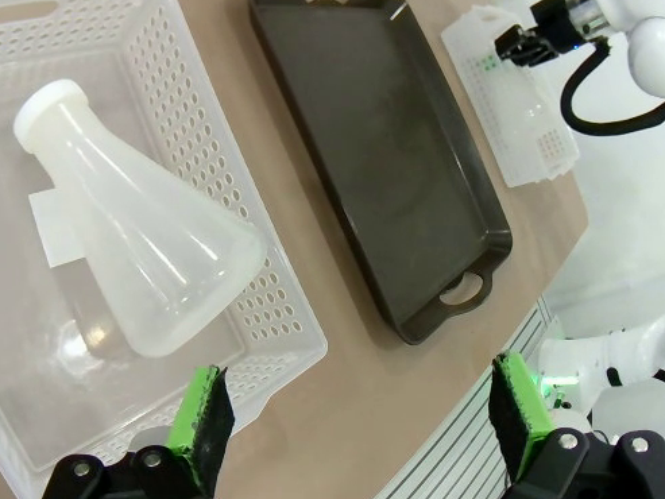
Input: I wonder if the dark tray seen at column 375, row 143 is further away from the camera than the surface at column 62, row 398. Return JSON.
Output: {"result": true}
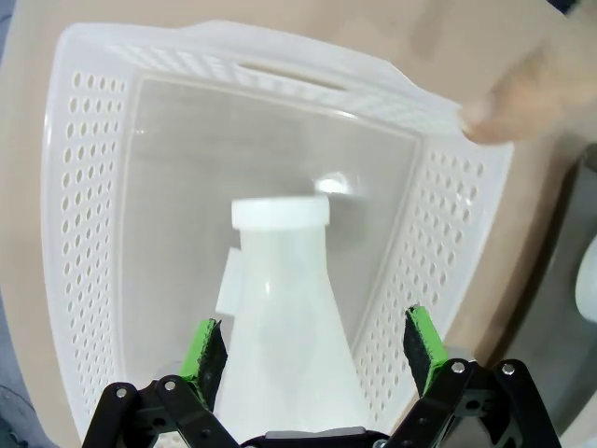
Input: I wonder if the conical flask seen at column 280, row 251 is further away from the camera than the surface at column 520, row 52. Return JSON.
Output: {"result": false}
